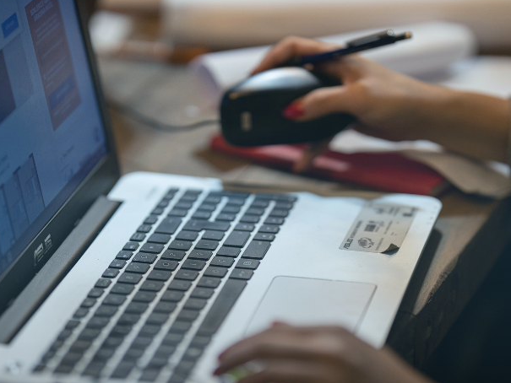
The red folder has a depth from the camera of 90 cm.
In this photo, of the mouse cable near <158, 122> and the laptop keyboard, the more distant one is the mouse cable.
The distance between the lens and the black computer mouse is 89 cm.
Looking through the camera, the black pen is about 89 cm away.
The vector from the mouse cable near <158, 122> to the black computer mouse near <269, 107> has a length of 17 cm.
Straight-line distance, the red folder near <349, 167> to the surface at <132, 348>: 31 cm.
